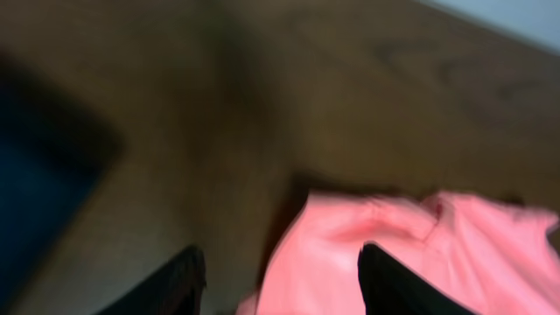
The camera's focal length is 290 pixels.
As for the point at 431,38 and the point at 49,259, the farther away is the point at 431,38.
Of the point at 65,228 and the point at 399,168, the one in front from the camera's view is the point at 65,228.
The picture puts the point at 419,35 at a depth of 357 millimeters.
The Euclidean distance from the point at 419,35 to the point at 399,168 measures 181 millimeters.
Looking through the camera, the point at 262,72 is about 277 millimeters away.
The point at 166,103 appears at a camera distance of 241 millimeters.
The estimated distance from the point at 65,228 to the point at 262,72 is 206 millimeters.
Going straight from the point at 49,259 to the point at 166,103 covers 140 millimeters.
